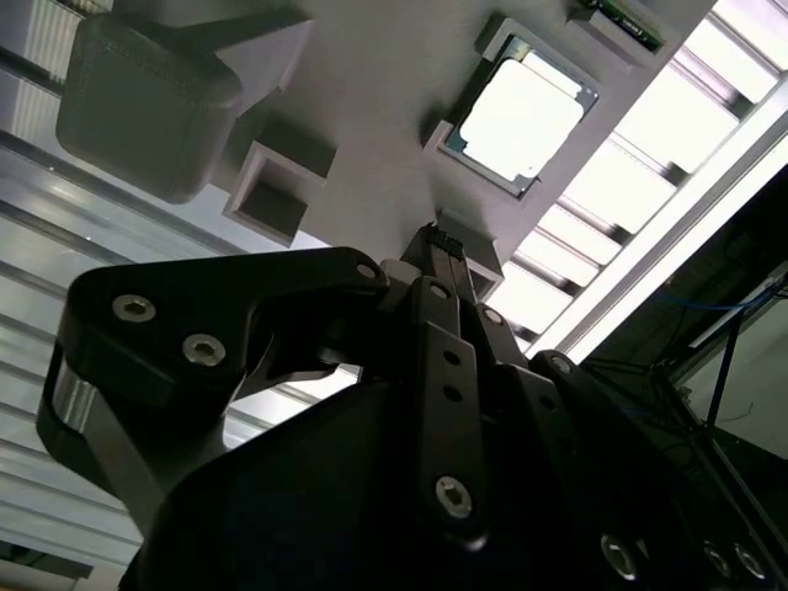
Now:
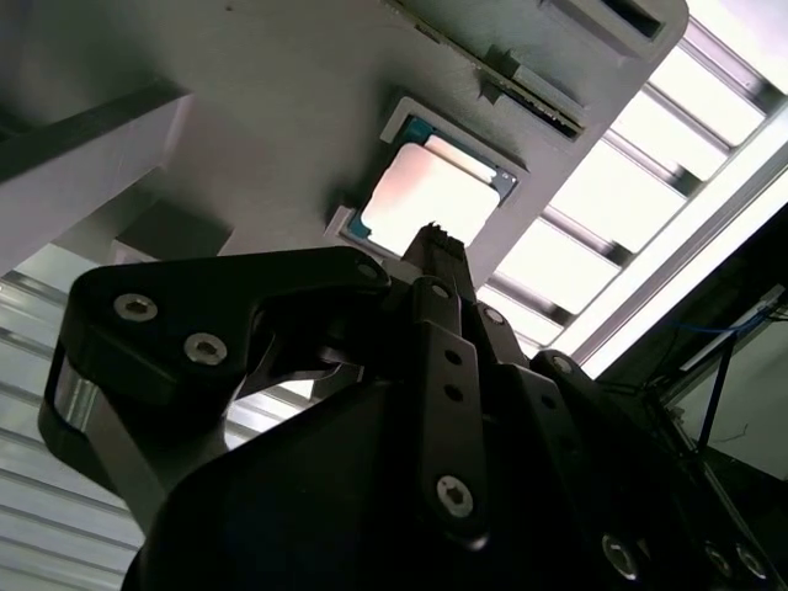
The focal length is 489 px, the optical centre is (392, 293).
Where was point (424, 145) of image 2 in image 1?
[521, 62]
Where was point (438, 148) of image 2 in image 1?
[533, 64]
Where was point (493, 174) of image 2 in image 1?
[578, 89]
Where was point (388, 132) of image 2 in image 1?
[490, 50]
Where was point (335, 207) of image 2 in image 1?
[434, 124]
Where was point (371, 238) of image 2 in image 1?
[465, 151]
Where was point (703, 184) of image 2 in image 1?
[755, 106]
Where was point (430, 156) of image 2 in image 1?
[526, 72]
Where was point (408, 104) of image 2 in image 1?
[510, 24]
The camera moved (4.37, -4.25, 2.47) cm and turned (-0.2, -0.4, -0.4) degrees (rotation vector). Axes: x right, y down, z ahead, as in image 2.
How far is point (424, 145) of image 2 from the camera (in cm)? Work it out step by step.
Match in image 1: (521, 62)
Lens distortion: small
Corrected for the turn = (521, 62) rotated by (0.2, 0.4, 0.4) degrees = (526, 60)
Shift in x = 526 − 424 = 102 px
Pixels from centre = 526 − 392 = 134 px
Depth = (focal length × move right − pixels from centre × move ahead) / shift = (489 × 4.37 − 134 × 2.47) / 102 = (2136.93 − 330.98) / 102 = 1805.95 / 102 = 17.7 cm
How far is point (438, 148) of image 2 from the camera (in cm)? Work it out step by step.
Match in image 1: (533, 64)
Lens distortion: small
Corrected for the turn = (533, 64) rotated by (0.2, 0.4, 0.4) degrees = (539, 62)
Shift in x = 539 − 438 = 101 px
Pixels from centre = 539 − 392 = 147 px
Depth = (focal length × move right − pixels from centre × move ahead) / shift = (489 × 4.37 − 147 × 2.47) / 101 = (2136.93 − 363.09) / 101 = 1773.84 / 101 = 17.6 cm
